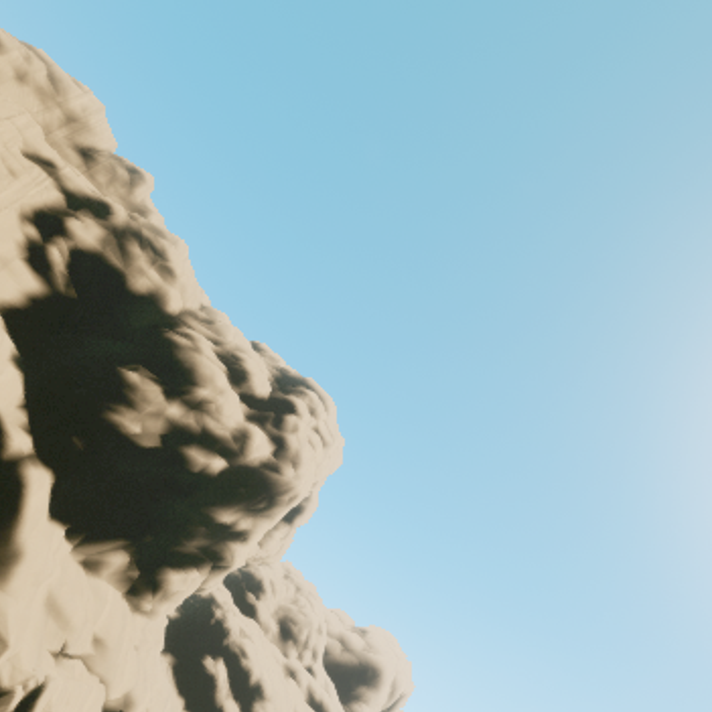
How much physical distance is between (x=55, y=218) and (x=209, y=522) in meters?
16.9

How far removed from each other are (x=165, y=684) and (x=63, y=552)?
794 centimetres

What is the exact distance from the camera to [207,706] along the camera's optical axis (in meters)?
44.7

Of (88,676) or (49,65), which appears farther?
(49,65)

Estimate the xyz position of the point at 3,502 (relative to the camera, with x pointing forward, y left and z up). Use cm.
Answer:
(2341, 1227, -509)

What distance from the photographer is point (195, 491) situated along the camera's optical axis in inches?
1166

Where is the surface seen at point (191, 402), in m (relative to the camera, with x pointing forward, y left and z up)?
(30.24, 7.53, -2.15)

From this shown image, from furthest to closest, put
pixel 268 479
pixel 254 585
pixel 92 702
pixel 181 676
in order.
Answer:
pixel 254 585, pixel 181 676, pixel 268 479, pixel 92 702

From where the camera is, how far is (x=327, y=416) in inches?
1553

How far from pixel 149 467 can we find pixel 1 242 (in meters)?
11.8

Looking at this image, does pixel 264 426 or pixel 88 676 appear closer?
pixel 88 676

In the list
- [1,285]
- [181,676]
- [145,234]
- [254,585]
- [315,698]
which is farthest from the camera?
[254,585]

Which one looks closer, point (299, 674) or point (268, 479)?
point (268, 479)

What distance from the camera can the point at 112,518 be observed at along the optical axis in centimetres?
2764

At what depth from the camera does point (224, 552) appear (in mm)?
31250

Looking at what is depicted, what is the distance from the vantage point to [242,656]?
4945cm

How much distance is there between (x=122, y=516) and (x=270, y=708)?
26.7m

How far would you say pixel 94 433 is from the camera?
87.6 ft

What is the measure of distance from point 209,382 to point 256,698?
28.1 metres

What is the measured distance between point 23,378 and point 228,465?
958cm

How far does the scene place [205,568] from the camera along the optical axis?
101 feet

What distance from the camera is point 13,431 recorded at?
2400 cm

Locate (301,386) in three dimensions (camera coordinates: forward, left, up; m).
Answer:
(39.10, 3.30, -1.84)
